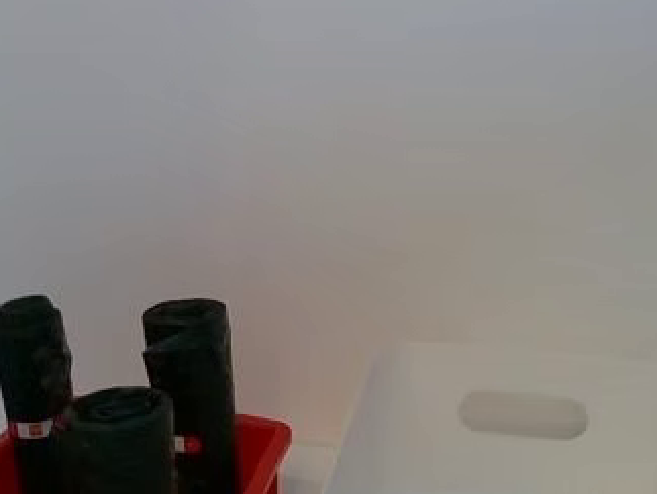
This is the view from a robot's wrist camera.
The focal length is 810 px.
Prompt: Depth reading at pixel 574,488?
Response: Pixel 574,488 lies at roughly 51.8 cm from the camera.

Prompt: Tell me which of pixel 133,350 and pixel 188,472 sits nearer to the lens.
Response: Depth-wise, of pixel 133,350 and pixel 188,472, the nearer is pixel 188,472.

Prompt: Can you tell how far pixel 439,276 is from the camera?
Response: The distance between the lens and pixel 439,276 is 55.9 cm.

Prompt: Less than 14 cm between the lens and pixel 149,425? Reply YES or NO.
Response: NO

Prompt: Pixel 98,248 farther than pixel 372,450 by?
Response: Along the optical axis, pixel 98,248 is offset behind pixel 372,450 by 11.0 cm.

Prompt: how far pixel 439,276 from pixel 133,350
Response: The distance of pixel 439,276 from pixel 133,350 is about 25.0 cm.

